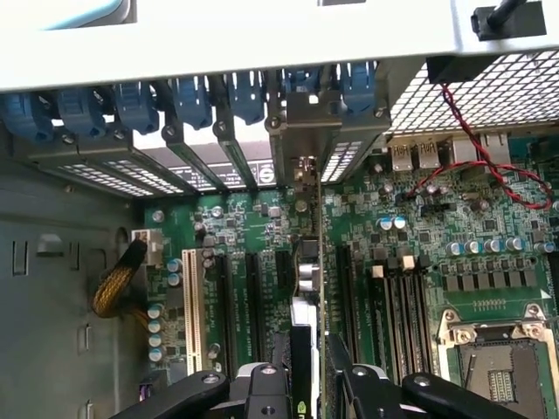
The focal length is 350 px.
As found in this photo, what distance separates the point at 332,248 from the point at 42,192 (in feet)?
0.553

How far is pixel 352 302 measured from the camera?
0.225m

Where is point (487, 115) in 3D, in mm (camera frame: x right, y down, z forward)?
(115, -54, 187)

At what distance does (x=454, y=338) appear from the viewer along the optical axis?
224 millimetres

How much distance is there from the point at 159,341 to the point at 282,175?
0.447 feet

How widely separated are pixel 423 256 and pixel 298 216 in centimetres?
8.5

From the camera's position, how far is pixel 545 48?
0.307 ft

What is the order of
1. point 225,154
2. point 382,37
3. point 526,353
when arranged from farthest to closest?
point 526,353
point 225,154
point 382,37

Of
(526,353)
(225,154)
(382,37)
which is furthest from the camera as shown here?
(526,353)

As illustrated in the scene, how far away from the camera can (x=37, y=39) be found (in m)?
0.093

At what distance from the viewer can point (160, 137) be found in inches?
5.38

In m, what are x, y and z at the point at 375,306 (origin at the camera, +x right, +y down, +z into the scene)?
(0.064, 0.062, 0.229)

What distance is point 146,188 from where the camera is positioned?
0.685 feet

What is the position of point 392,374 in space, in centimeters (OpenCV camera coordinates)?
(7.4, 10.5, 22.2)

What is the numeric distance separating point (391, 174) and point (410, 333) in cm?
10.8

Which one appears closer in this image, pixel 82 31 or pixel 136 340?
pixel 82 31

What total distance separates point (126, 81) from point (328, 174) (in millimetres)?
135

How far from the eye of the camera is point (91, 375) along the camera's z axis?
178mm

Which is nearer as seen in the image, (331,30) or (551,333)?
(331,30)

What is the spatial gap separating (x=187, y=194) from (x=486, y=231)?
0.681 ft

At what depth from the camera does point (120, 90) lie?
0.392 ft

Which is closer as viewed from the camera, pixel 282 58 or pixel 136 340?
pixel 282 58

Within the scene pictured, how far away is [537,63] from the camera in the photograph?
5.27 inches
